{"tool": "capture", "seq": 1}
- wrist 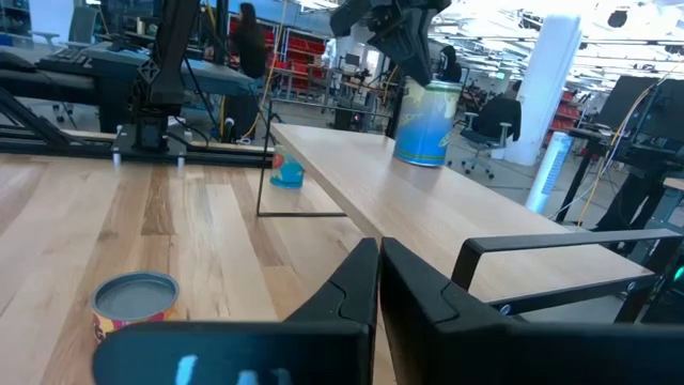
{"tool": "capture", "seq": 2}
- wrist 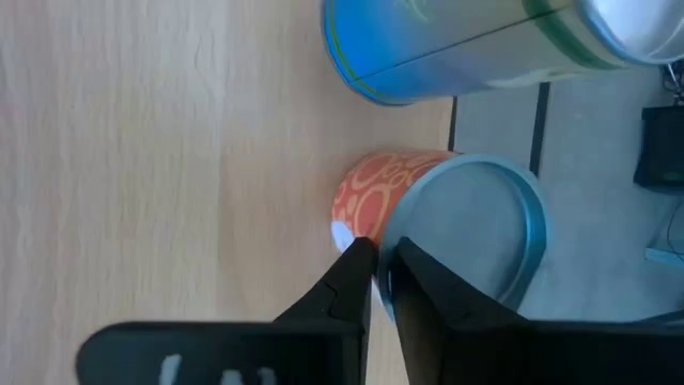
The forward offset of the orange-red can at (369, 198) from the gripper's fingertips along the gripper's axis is 17 millimeters.
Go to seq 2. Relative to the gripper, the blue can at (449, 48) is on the right.
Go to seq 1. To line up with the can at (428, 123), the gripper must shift right.
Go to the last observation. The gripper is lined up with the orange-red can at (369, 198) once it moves 2 millimeters to the left and 12 millimeters up.
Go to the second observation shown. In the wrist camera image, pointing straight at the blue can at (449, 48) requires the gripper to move up.
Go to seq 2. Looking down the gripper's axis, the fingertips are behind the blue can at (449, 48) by 5 millimeters.
